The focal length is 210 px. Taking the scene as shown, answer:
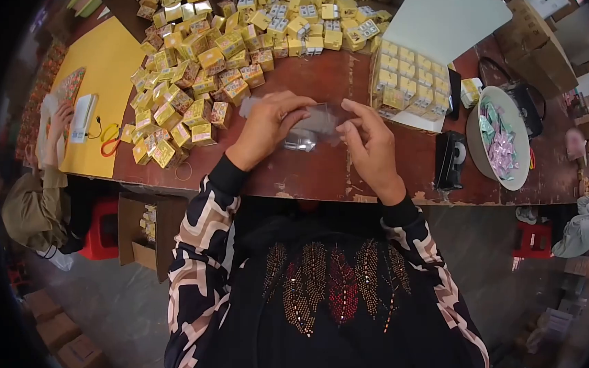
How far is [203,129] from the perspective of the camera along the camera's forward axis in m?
0.414

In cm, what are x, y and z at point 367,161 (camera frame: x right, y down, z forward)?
(10.5, -3.3, 29.0)

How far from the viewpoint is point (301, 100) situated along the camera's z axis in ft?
1.015

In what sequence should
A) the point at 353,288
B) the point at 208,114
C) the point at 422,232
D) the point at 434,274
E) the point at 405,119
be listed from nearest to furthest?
the point at 353,288, the point at 434,274, the point at 422,232, the point at 208,114, the point at 405,119

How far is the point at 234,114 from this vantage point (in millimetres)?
472

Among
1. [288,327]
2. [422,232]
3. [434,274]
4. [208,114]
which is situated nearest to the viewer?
[288,327]

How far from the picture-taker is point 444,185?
440mm

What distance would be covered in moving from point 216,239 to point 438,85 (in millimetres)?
609

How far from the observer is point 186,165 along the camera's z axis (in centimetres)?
46.3

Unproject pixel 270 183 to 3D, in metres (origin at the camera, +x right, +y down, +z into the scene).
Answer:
(-0.053, -0.002, 0.468)

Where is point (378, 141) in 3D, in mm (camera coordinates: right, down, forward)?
(119, -61, 280)

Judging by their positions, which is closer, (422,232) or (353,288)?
(353,288)

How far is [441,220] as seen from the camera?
3.798 ft

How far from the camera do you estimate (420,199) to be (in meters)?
0.467

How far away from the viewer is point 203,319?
19.8 centimetres

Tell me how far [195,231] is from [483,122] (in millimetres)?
788

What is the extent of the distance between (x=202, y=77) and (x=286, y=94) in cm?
22.3

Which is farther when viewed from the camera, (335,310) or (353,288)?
(353,288)

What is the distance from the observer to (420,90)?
392mm

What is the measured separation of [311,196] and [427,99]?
361 mm

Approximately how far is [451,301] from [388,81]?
446 millimetres

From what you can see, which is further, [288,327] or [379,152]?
[379,152]

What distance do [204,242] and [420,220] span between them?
0.384 meters
